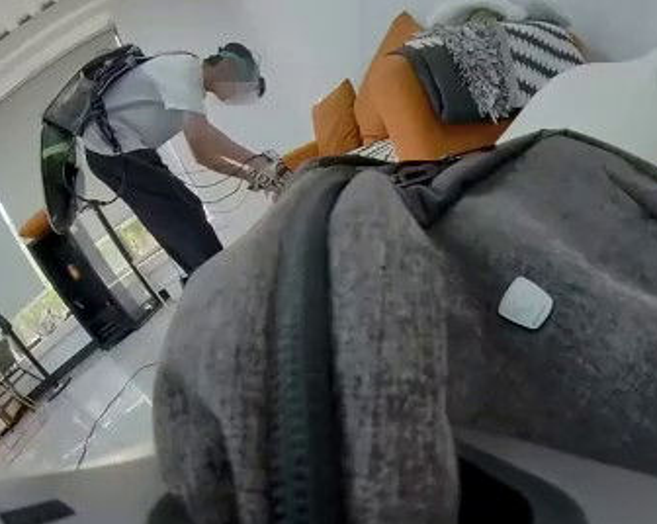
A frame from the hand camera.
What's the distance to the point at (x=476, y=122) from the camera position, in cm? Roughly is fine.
40cm.
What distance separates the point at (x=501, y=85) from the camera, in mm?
371mm.
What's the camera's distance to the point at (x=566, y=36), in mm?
451mm.
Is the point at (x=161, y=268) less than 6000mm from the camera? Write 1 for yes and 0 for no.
1
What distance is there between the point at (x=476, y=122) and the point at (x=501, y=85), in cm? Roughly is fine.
7cm.
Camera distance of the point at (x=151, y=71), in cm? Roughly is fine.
94cm.
